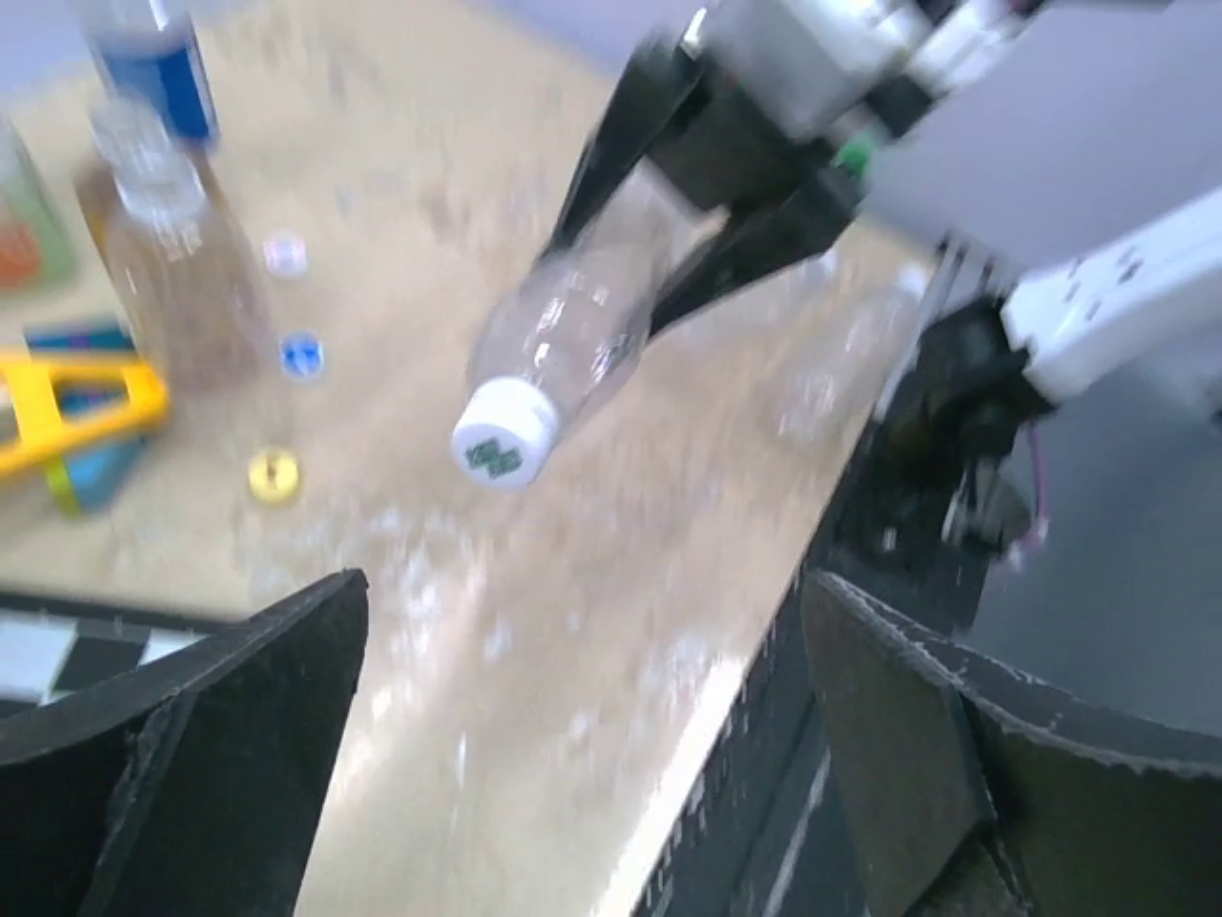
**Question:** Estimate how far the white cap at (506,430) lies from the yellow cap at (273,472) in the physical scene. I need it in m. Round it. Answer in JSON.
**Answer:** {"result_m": 0.30}

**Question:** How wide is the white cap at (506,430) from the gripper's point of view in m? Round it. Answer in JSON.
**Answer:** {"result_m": 0.03}

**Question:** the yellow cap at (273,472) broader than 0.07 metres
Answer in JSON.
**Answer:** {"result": false}

